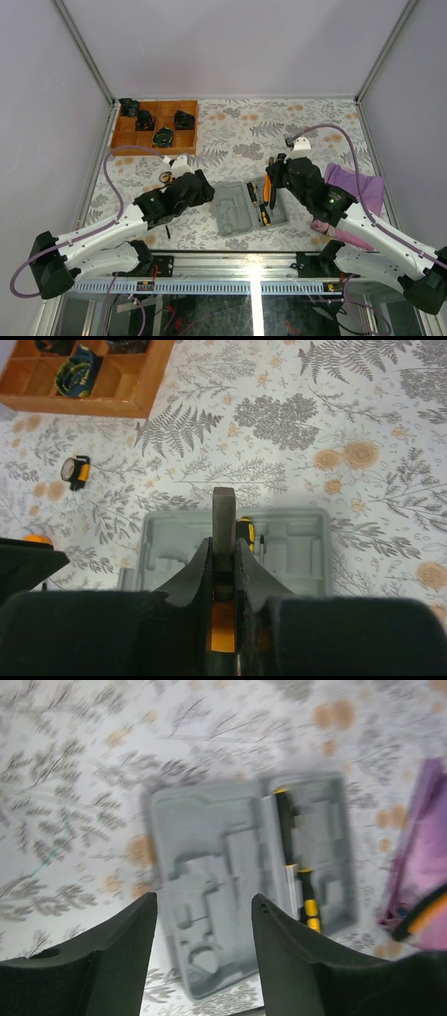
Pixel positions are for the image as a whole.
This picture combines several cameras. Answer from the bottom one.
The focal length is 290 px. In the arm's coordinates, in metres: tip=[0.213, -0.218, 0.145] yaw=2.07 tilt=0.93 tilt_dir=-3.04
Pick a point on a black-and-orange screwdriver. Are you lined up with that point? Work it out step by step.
Black-and-orange screwdriver: pixel (285, 830)
Going straight down, the gripper lands at: (137, 878)
Offset right in the image ≈ 0.153 m
Offset up in the image ≈ 0.048 m
Image right, in the arm's axes = (cos(yaw), sin(yaw)) = (cos(2.07), sin(2.07)) = (-0.479, 0.878)
Image up, in the arm's axes = (-sin(yaw), cos(yaw)) = (-0.878, -0.479)
Move = offset right · image right + offset up · image up = 0.153 · (-0.479, 0.878) + 0.048 · (-0.878, -0.479) = (-0.115, 0.111) m
Target = tip + move = (0.213, -0.218) + (-0.115, 0.111) = (0.098, -0.107) m
Distance to move = √((-0.115)² + 0.111²) = 0.160 m
Lined up (within 0.02 m)? 0.160 ≥ 0.02, so no
